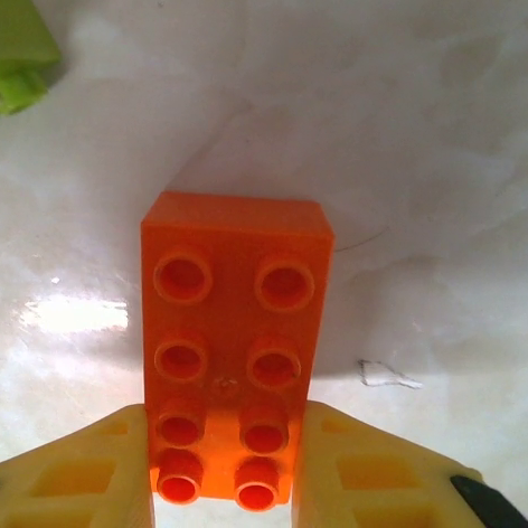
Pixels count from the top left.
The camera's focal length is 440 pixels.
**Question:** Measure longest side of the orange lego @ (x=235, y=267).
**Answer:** 6.4 cm

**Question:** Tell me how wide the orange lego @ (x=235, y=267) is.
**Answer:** 3.0 cm

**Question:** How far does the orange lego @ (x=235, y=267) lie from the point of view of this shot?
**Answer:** 7.2 cm

